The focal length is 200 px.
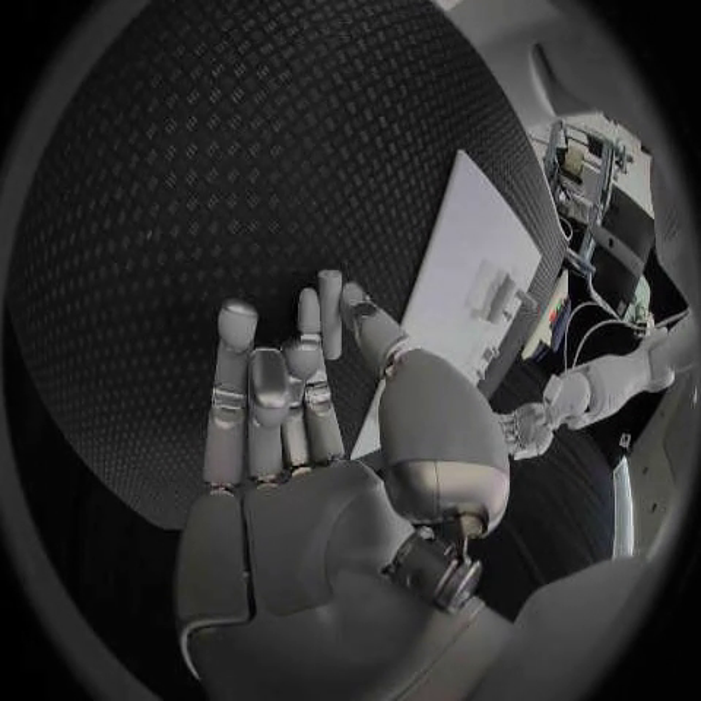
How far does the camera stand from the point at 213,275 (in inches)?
4.16

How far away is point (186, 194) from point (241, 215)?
3.5 centimetres

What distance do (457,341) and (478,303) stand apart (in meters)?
0.056

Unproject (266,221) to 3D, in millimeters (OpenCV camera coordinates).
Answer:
(-48, -62, 104)

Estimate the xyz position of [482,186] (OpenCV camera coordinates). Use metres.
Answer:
(0.140, -0.133, 0.144)

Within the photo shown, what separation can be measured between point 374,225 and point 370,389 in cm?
15.8

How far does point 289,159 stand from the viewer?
9.0 centimetres

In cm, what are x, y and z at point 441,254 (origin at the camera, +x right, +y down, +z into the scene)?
(9.5, -7.4, 17.1)

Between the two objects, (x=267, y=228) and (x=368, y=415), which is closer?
(x=267, y=228)

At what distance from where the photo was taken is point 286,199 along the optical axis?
10.2cm

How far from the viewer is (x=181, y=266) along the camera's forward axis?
9.3cm

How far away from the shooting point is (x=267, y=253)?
11.5 cm

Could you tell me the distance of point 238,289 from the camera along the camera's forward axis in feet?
0.388

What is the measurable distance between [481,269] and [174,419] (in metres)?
0.367

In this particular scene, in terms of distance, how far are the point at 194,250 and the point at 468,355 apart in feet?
1.296

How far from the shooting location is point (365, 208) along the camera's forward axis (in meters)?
0.125

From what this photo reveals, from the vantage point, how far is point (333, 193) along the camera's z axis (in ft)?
0.365

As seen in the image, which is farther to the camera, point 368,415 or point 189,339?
point 368,415

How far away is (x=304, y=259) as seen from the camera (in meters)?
0.128

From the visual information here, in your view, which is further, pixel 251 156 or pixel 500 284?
pixel 500 284

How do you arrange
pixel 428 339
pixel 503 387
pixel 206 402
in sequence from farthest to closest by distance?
1. pixel 503 387
2. pixel 428 339
3. pixel 206 402

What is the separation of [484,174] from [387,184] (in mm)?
125

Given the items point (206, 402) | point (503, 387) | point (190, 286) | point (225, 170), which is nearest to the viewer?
point (225, 170)
